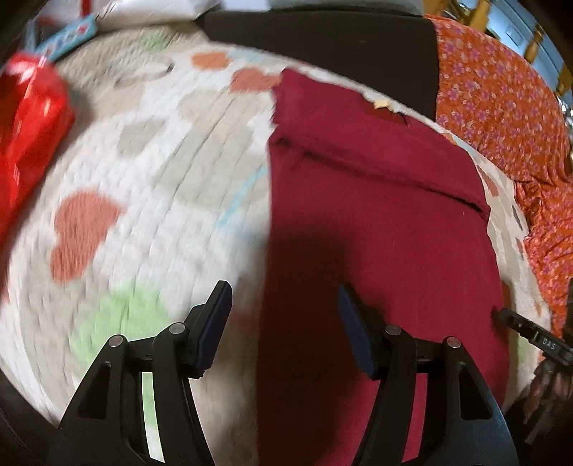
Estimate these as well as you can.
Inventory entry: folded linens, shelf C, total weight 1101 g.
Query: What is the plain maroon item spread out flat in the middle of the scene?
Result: A piece of cloth
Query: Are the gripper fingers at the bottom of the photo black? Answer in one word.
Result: Yes
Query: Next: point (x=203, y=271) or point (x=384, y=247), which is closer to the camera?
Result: Going with point (x=203, y=271).
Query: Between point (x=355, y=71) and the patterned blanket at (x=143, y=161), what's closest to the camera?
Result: the patterned blanket at (x=143, y=161)
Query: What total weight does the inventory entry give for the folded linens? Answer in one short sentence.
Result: The folded linens weigh 1101 g in total.
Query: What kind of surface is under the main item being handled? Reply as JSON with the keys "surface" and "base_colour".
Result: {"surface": "patterned fabric", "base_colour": "white"}
